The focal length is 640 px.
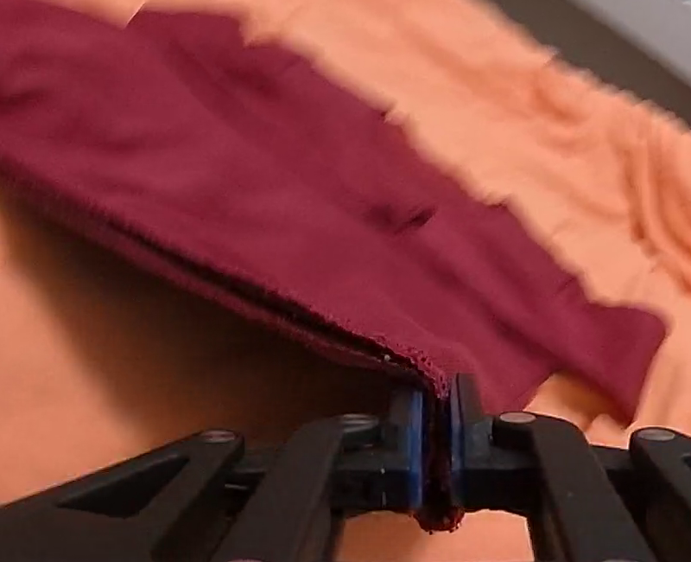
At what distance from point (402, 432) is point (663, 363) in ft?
1.573

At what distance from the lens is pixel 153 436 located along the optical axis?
17.5 centimetres

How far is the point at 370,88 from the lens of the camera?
0.720 m

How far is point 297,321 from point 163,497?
7.1 centimetres

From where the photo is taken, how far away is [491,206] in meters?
0.604

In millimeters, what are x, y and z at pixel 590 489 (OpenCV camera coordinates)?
(30, 27, 73)

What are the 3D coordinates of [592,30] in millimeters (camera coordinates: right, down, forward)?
(773, -794, 1813)

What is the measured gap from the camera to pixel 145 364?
19.1 cm

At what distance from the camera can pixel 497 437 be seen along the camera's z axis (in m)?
0.101

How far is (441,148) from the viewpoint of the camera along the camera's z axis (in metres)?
0.687

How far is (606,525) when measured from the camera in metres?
0.064

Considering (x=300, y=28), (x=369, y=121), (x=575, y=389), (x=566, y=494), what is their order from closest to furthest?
1. (x=566, y=494)
2. (x=575, y=389)
3. (x=369, y=121)
4. (x=300, y=28)

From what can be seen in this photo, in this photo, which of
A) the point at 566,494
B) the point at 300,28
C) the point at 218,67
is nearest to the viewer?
the point at 566,494

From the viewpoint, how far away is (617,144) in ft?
3.098

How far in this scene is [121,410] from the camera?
0.574 ft

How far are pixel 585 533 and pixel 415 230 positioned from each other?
398mm

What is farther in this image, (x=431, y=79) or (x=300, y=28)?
(x=431, y=79)

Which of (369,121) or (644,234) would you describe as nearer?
(369,121)

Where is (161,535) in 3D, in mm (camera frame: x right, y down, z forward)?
(-21, 29, 66)

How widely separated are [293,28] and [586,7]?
1336mm

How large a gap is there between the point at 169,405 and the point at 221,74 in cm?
40.6

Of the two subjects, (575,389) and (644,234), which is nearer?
(575,389)

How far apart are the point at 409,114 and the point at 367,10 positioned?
460mm
